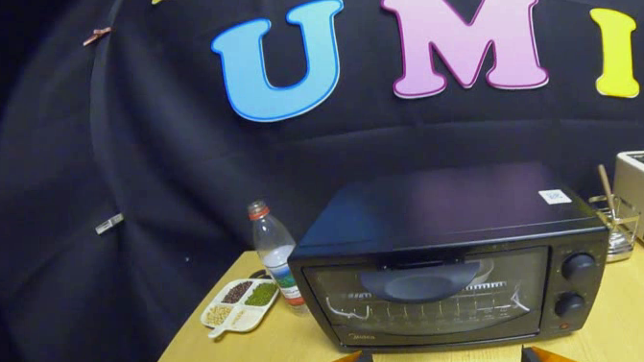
* **camera range to the white divided dish seen at (240, 304) (inches):** 22.1
* **more remote of pixel (478, 79) and the black toaster oven seen at (448, 266):** pixel (478, 79)
* **closest between pixel (238, 327) and pixel (289, 49):** pixel (238, 327)
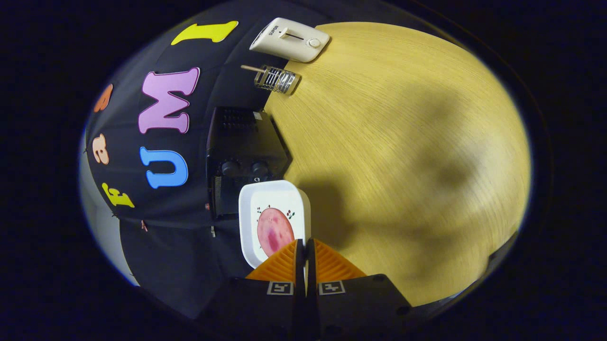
* **camera range to pixel (225, 123) (inches):** 12.7
* **more remote of the wooden handle seen at (250, 68) and the wooden table seen at (403, 141):** wooden handle
* **closest between pixel (409, 131) and the black toaster oven seen at (244, 141):** pixel (409, 131)
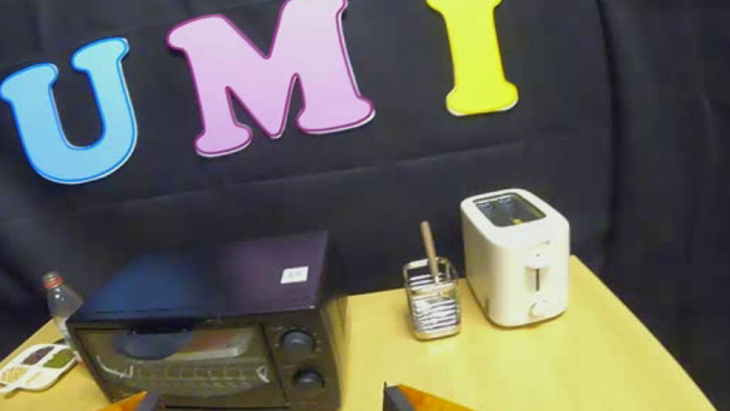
* **camera range to pixel (493, 67) (inches):** 37.4
* **more remote of the small white plate seen at (39, 367) and pixel (63, 159):** pixel (63, 159)
* **closest between the white pop-up toaster seen at (515, 256) and the black toaster oven seen at (215, 342):** black toaster oven
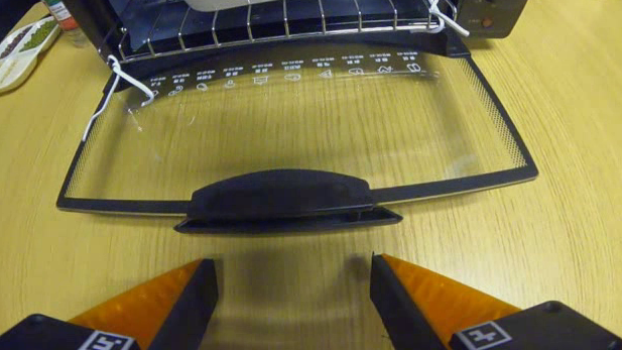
* **camera range to pixel (122, 23) (inches):** 7.9
* **more remote of pixel (124, 112) and pixel (407, 340):** pixel (124, 112)
* **closest between pixel (476, 195) and pixel (81, 137):** pixel (476, 195)
